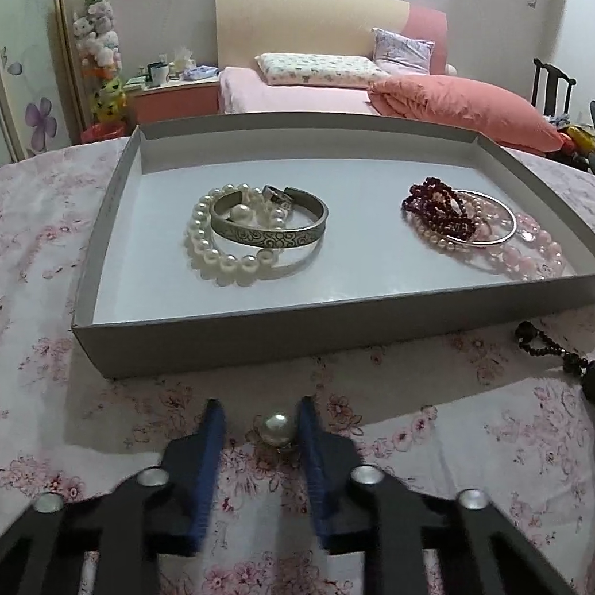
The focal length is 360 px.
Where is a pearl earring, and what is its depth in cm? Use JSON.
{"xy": [279, 428], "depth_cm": 11.7}
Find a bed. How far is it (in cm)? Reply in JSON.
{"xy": [354, 96], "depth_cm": 133.6}
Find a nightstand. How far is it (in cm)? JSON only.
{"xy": [170, 96], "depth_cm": 150.8}
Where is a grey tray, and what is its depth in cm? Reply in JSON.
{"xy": [262, 344], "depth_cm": 12.9}
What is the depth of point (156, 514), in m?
0.07
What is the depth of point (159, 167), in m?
0.25
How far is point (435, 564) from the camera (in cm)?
9.0
